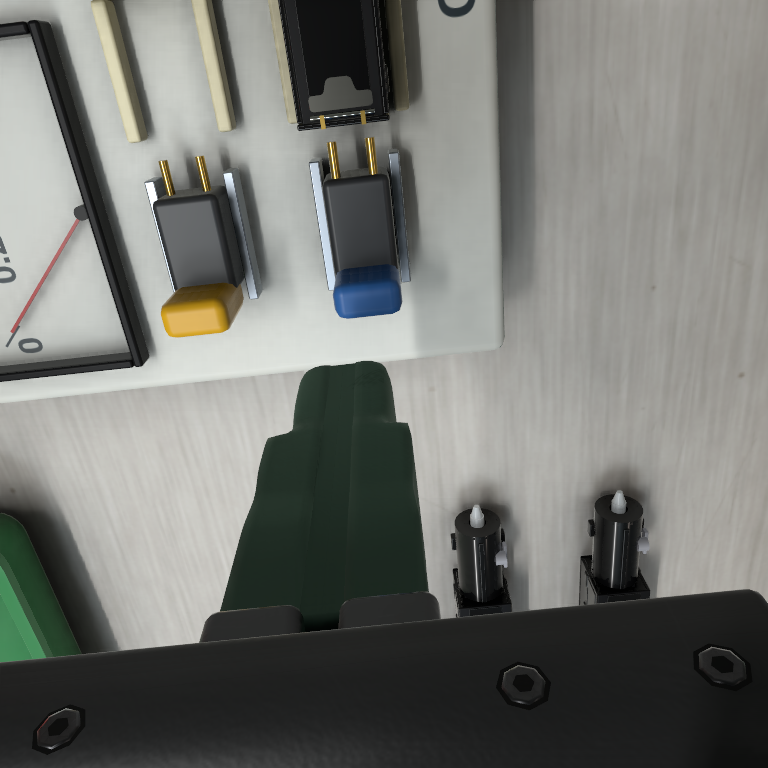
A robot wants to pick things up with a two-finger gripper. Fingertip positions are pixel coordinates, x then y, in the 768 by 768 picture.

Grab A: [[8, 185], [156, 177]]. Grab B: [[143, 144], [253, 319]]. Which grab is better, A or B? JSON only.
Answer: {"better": "B", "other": "finger_hits_object"}

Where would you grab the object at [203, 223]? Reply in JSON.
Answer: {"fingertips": [[132, 243], [273, 225]]}

